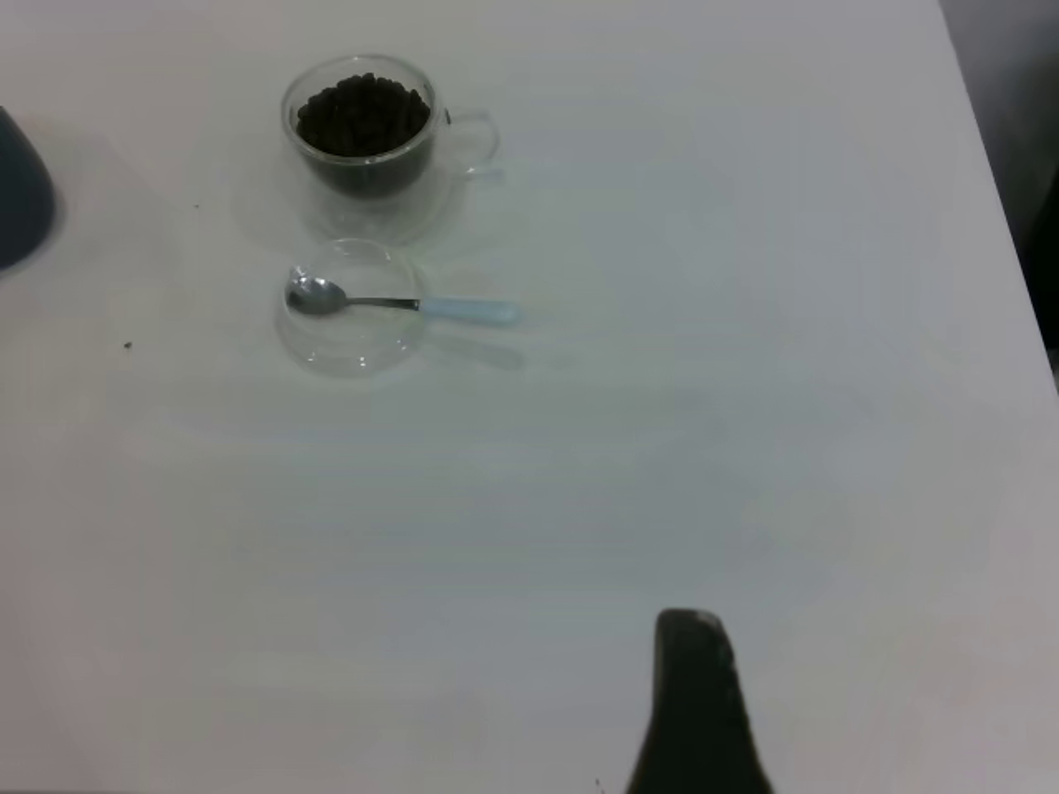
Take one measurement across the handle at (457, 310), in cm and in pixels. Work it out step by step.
Actual size ≈ 5.7 cm
Endpoints: (419, 308), (518, 314)
Size in pixels = √((518 - 419)² + (314 - 308)²) = 99 px
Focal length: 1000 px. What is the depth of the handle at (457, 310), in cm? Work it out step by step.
Depth = focal length · actual size / size in pixels = 1000 · 5.7 / 99 = 57.6 cm
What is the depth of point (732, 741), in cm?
9.4
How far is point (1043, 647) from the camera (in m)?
0.468
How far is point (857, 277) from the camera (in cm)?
58.1
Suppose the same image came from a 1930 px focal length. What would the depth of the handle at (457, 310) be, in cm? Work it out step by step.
Depth = focal length · actual size / size in pixels = 1930 · 5.7 / 99 = 111.1 cm
